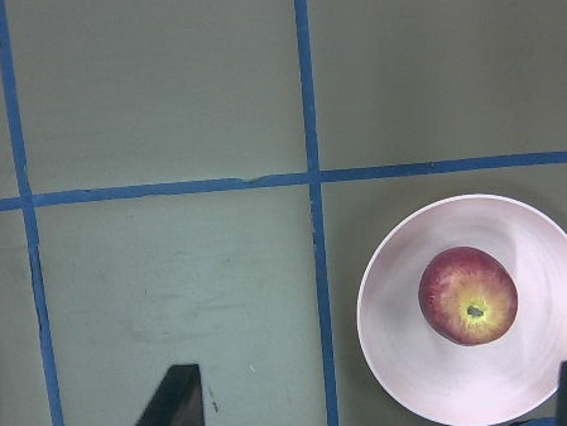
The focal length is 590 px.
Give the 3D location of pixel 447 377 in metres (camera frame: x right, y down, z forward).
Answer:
(0.142, 0.142, 0.497)

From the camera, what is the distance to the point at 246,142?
0.493 meters

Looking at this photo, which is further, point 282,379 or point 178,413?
point 282,379

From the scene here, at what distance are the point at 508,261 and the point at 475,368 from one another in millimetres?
98

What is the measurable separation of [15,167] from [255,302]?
0.224m

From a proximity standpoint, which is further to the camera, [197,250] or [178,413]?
[197,250]

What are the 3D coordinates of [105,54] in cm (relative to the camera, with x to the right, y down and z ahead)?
(-14.1, -12.6, 49.1)

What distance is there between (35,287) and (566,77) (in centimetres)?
47.6

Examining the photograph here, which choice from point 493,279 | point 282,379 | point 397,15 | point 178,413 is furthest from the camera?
point 282,379

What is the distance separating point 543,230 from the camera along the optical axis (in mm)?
468

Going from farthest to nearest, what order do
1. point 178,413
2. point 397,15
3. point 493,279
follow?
point 397,15 → point 493,279 → point 178,413

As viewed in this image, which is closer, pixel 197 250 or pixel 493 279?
pixel 493 279

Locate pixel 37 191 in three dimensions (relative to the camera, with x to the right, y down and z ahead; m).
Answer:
(-0.200, -0.017, 0.503)

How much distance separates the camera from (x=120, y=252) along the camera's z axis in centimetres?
50.6

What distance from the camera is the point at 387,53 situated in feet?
1.580

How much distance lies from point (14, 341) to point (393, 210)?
1.110 ft

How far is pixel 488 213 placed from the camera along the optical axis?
0.474 meters

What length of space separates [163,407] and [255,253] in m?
0.379

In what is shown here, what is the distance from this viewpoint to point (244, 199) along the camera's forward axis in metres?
0.498

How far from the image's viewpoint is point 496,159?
0.486 meters

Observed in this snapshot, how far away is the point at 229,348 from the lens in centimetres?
51.0

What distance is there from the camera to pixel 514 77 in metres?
0.479

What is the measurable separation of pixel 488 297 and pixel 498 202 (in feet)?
0.280
